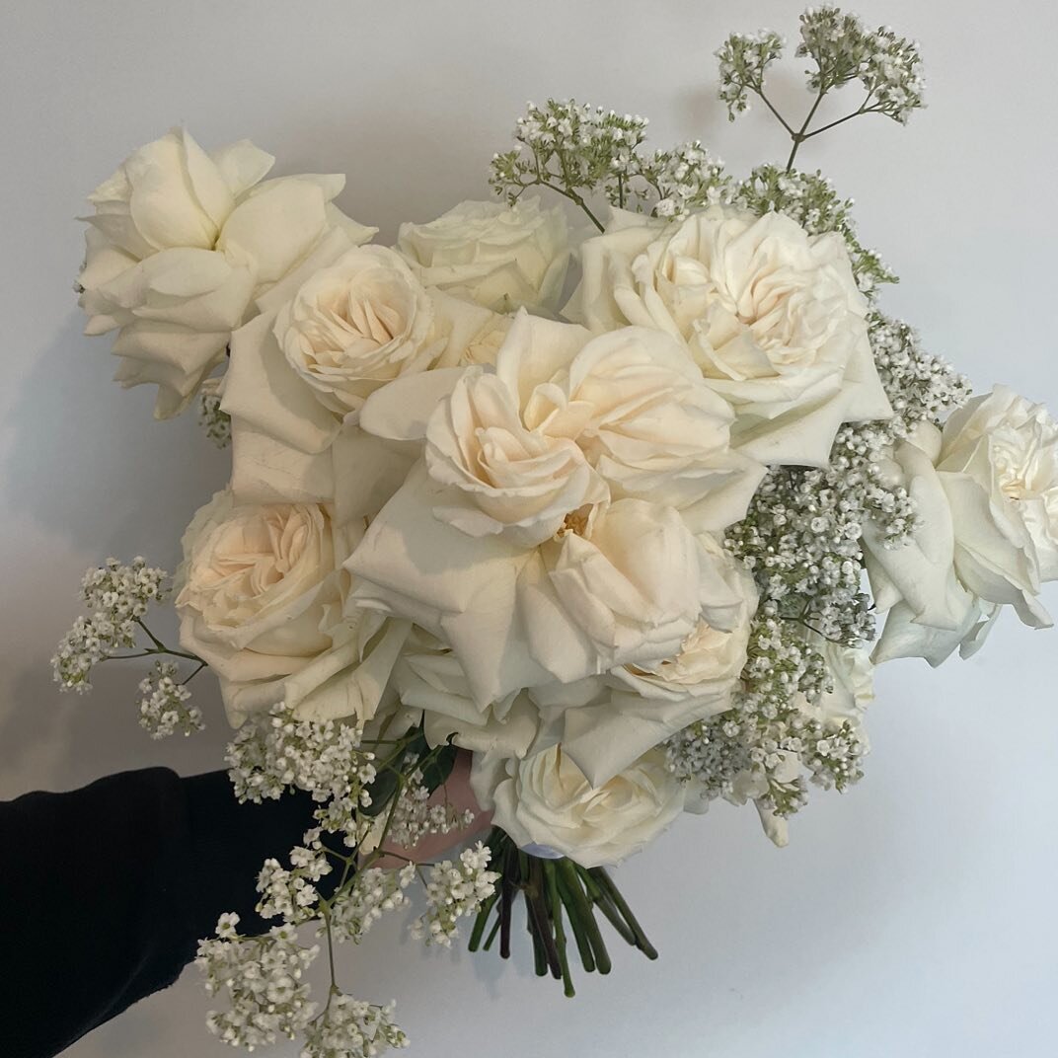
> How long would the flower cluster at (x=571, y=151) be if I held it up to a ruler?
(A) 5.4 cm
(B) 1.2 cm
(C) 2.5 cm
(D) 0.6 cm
(A)
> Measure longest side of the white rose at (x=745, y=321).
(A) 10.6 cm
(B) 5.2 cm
(A)
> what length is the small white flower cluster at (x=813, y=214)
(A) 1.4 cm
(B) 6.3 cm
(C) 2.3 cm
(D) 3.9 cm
(B)
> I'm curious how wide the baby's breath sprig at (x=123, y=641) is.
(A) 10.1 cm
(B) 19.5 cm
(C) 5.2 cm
(C)
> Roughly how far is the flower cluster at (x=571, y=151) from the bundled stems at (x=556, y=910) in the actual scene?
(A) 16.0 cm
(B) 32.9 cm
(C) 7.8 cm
(B)
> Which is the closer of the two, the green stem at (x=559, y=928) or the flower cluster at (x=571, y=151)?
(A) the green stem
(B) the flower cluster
(B)
